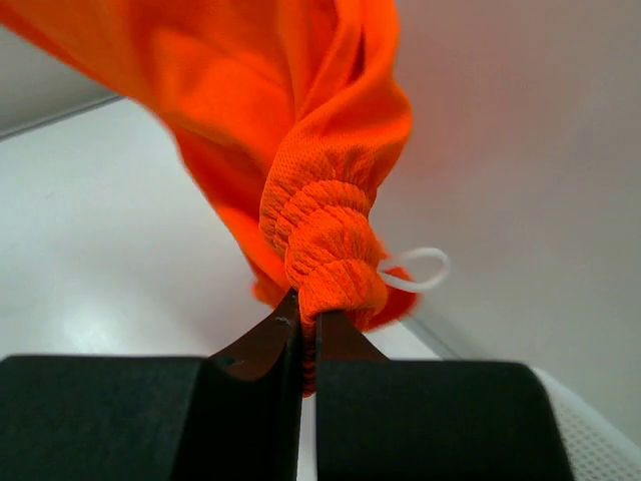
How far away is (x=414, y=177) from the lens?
0.502 m

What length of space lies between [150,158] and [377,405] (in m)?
0.787

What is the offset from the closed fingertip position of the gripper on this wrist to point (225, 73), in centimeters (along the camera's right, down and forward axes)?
(-4.3, -9.6, 3.5)

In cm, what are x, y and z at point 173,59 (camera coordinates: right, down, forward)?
(-7.1, -8.1, 17.8)

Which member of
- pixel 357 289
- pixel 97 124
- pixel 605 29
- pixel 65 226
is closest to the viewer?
pixel 357 289

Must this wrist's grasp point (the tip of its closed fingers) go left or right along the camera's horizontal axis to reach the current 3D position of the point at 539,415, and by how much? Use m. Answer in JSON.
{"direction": "right", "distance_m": 0.023}

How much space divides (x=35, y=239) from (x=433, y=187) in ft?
1.922

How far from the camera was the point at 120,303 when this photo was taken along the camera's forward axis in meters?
0.563

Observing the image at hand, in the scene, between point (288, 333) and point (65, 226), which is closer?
point (288, 333)

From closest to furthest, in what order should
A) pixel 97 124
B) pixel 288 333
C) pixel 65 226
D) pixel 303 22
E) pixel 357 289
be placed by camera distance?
pixel 288 333
pixel 357 289
pixel 303 22
pixel 65 226
pixel 97 124

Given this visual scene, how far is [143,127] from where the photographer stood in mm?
767

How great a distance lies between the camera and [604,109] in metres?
0.315

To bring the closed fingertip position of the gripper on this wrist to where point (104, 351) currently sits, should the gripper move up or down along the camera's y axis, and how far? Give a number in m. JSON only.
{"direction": "down", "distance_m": 0.133}

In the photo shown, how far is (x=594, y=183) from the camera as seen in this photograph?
1.159ft

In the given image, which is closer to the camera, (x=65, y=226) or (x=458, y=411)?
(x=458, y=411)

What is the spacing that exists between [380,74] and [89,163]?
70.5 cm

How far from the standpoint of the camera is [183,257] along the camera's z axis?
2.056 ft

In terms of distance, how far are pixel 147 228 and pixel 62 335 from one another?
0.197m

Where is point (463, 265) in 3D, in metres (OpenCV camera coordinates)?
(0.181, 0.037, 0.532)

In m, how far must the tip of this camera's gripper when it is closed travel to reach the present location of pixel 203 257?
0.524

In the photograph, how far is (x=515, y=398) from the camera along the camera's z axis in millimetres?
32

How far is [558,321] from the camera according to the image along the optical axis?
0.472 m

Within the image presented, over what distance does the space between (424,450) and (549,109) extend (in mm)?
389

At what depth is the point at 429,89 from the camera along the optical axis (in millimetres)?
415

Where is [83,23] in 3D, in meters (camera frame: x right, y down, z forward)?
(-0.107, -0.093, 0.168)

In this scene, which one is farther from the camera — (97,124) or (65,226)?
(97,124)

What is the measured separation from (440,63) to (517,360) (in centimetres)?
42.3
